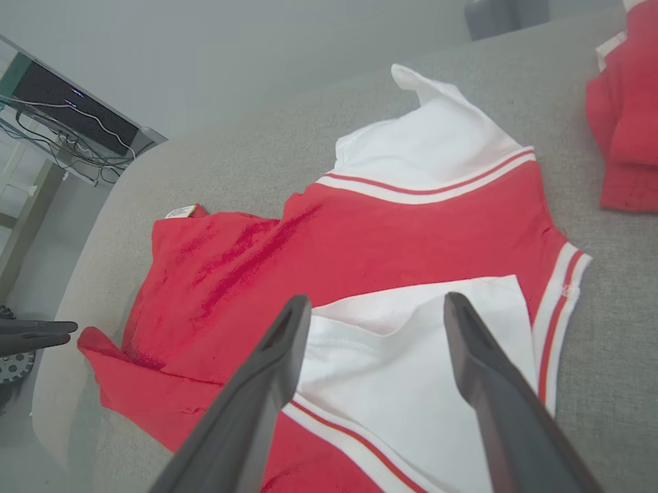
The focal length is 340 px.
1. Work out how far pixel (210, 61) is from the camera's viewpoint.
approx. 78.3cm
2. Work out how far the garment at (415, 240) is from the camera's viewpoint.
approx. 22.2cm
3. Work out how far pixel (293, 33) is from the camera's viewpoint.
approx. 65.1cm
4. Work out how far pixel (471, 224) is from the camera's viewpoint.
approx. 20.2cm
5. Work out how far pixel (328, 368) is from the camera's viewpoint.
approx. 19.9cm
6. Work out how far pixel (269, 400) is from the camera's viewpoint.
approx. 7.5cm
